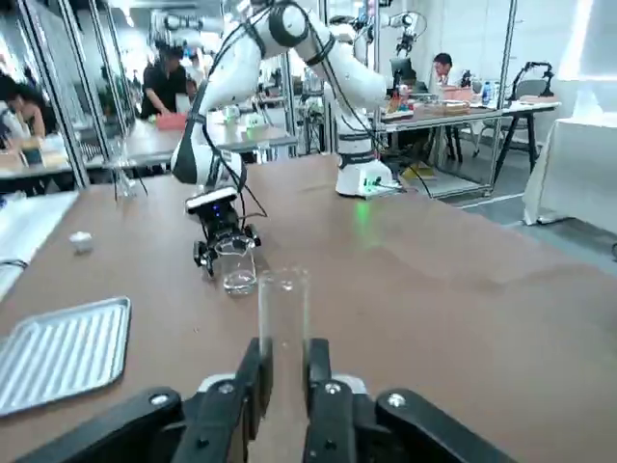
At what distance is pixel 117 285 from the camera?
83.8 cm

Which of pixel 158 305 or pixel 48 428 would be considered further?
pixel 158 305

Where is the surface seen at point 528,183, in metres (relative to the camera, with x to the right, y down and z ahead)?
(1.665, -0.404, 2.829)

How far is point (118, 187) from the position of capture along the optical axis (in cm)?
151.8

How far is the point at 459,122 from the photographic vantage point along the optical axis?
2.993 metres

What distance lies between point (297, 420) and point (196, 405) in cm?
4.7

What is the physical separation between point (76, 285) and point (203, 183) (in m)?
0.376

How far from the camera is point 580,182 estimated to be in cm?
240.8

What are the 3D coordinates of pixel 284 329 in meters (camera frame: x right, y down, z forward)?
(-0.009, 0.034, 0.136)

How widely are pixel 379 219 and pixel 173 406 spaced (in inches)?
39.87

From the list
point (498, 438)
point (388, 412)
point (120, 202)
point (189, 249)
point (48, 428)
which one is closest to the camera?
point (388, 412)

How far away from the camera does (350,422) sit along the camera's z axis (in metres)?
0.090

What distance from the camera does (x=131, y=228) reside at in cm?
115.7

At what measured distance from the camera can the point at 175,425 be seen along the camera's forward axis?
87 mm

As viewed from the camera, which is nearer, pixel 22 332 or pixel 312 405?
pixel 312 405

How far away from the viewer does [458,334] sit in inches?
24.10

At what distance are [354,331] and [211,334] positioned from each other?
0.249 meters
